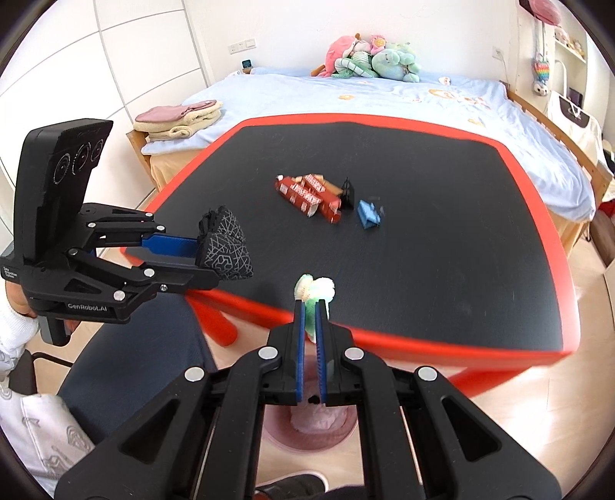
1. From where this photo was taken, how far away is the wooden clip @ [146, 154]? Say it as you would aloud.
can't see any wooden clip
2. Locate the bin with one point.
[277, 435]
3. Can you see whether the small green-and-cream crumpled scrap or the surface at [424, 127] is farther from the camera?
the surface at [424, 127]
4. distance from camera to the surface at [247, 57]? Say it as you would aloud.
one hundred thirty-four centimetres
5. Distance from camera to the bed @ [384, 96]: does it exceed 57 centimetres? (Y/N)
Y
